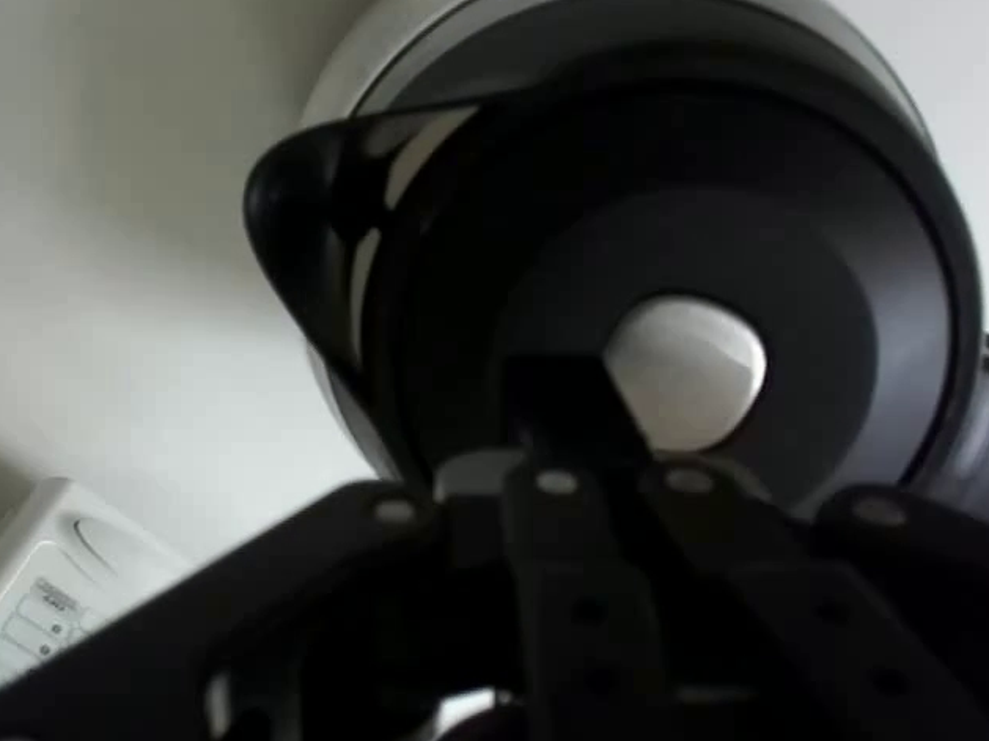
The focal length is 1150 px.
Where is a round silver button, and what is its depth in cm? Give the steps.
Location: (689, 367)
Opposite edges: (651, 300), (729, 435)
Span in the image = √((729 − 651)² + (435 − 300)²) = 156 px
True span ≈ 2.6 cm
Depth = focal length × true span ÷ span in the image = 1150 × 2.6 ÷ 156 = 19.2 cm
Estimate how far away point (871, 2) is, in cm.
38.3
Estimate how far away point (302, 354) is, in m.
0.43
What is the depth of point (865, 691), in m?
0.09
